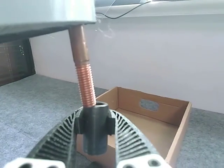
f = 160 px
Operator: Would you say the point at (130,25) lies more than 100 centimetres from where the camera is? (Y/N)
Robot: N.
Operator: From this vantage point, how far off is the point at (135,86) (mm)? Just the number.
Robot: 537
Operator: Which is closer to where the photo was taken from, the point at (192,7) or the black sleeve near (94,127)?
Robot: black sleeve near (94,127)
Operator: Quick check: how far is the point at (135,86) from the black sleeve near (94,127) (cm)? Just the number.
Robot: 43.8
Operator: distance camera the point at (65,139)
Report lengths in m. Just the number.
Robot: 0.090
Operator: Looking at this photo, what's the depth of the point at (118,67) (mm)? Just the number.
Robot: 554
